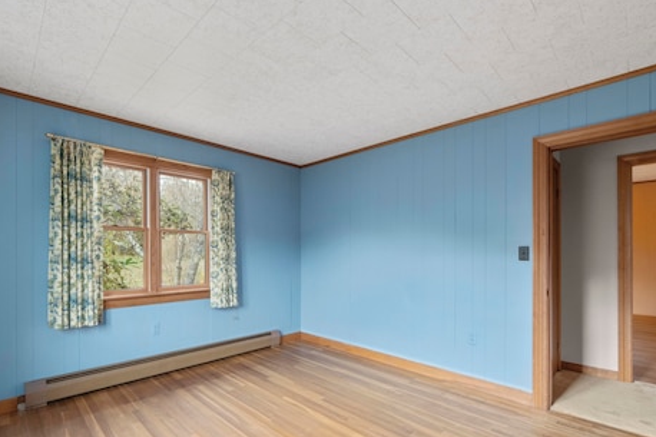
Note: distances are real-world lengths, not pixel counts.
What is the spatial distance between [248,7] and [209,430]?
2.67m

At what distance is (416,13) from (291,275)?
3.56 m

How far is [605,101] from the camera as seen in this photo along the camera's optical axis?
2.83m

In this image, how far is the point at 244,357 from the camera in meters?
3.80

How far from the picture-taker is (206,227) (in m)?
3.90

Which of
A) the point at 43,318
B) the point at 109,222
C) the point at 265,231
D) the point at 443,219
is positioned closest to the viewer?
the point at 43,318

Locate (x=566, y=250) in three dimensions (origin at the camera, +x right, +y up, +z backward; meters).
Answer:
(2.64, -0.40, -4.02)

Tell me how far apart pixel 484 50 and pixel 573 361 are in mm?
3423

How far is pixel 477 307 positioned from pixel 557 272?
1.18 m

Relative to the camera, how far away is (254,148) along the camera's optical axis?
415cm

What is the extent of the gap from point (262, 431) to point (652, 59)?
144 inches

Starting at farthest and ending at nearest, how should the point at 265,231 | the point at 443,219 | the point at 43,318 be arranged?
1. the point at 265,231
2. the point at 443,219
3. the point at 43,318

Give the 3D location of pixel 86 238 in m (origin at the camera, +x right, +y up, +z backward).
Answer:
(-2.18, -0.19, -2.72)

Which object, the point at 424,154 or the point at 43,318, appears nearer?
the point at 43,318

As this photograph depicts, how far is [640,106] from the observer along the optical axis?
8.81ft

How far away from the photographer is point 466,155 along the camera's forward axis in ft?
11.4

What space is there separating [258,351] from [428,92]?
343 cm

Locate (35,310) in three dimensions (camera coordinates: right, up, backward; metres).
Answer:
(-2.47, -0.77, -2.42)

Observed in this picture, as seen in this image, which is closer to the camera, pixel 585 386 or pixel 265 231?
pixel 585 386

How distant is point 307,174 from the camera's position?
4991 mm

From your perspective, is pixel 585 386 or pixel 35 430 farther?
pixel 585 386

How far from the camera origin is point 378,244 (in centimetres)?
405

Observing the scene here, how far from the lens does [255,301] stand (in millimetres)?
4201
